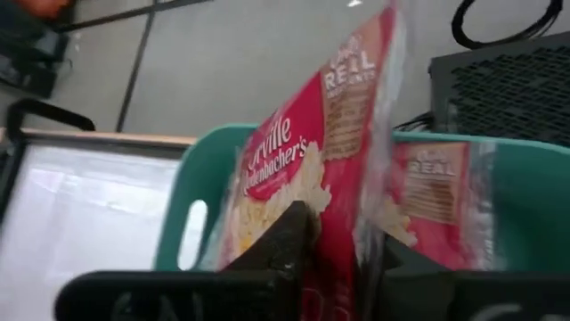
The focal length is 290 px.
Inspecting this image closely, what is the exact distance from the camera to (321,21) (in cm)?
137.8

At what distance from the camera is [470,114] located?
509 mm

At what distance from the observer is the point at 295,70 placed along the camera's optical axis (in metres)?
1.375

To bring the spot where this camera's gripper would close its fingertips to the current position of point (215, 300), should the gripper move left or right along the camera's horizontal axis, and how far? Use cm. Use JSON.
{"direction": "left", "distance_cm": 1.9}

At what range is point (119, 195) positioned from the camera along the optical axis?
445 mm

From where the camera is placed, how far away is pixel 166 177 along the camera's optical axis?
0.411 meters

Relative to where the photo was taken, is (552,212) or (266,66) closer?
(552,212)

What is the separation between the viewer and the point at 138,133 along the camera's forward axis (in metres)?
1.780

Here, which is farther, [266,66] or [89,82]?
[89,82]

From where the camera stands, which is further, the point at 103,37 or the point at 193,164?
the point at 103,37

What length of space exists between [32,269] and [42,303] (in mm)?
70

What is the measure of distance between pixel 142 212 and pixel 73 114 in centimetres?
42.5

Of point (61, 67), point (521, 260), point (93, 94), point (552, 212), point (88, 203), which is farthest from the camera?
point (61, 67)

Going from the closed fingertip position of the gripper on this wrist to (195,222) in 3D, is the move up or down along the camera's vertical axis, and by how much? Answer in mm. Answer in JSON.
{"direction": "down", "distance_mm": 56}

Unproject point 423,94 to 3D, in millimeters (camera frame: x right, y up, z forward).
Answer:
(513, 254, 1069)

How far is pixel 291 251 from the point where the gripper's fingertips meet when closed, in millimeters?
44

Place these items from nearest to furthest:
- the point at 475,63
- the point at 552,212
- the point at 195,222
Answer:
the point at 552,212, the point at 195,222, the point at 475,63

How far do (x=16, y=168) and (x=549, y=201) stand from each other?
2.694 ft

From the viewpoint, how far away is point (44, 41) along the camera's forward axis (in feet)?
7.657

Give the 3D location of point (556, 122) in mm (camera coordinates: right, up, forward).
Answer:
(433, 63, 457)

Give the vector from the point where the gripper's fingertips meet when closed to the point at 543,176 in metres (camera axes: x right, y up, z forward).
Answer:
(0.125, 0.011, 0.041)

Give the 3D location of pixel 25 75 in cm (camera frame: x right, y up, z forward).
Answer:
(-204.6, 68.2, 224.1)

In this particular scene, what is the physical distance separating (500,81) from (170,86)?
1.678 metres

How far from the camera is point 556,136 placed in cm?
45.6

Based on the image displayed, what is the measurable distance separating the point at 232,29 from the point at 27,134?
1276mm

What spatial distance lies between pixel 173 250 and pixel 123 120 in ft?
6.373

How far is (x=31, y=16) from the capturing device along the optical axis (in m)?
2.258
